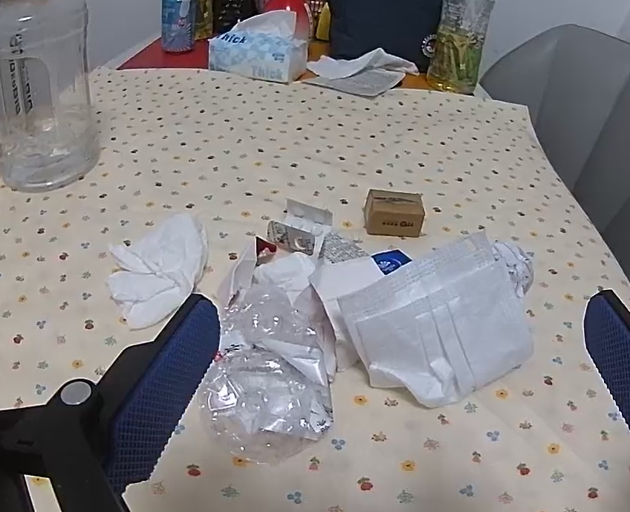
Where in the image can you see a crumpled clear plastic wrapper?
[266,386]

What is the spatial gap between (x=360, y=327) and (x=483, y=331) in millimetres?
74

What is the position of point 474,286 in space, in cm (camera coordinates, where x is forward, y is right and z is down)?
(25.3, 9.1, 1.9)

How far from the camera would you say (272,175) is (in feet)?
1.467

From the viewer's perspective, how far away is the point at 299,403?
236 mm

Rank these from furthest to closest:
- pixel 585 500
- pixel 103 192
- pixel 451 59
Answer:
pixel 451 59 → pixel 103 192 → pixel 585 500

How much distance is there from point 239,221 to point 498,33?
0.973 meters

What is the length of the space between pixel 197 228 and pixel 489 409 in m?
0.245

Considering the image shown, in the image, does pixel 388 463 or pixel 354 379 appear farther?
pixel 354 379

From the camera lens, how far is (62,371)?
25.3 cm

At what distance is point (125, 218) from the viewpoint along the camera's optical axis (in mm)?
374

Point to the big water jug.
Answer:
(36, 80)

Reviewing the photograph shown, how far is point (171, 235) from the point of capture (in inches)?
13.33

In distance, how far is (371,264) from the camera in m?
0.291

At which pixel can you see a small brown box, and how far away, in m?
[396,210], 0.373 m

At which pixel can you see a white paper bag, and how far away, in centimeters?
(444, 325), 25.1 centimeters

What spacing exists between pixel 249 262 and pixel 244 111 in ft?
1.037

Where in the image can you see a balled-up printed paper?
[513, 261]

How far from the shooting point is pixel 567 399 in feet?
0.849

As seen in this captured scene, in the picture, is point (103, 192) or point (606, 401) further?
point (103, 192)

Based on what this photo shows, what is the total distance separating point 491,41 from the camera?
101.7 cm

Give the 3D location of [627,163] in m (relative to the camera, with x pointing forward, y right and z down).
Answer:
(0.615, 0.512, -0.137)

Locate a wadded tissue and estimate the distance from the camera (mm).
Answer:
[161, 269], 316 mm
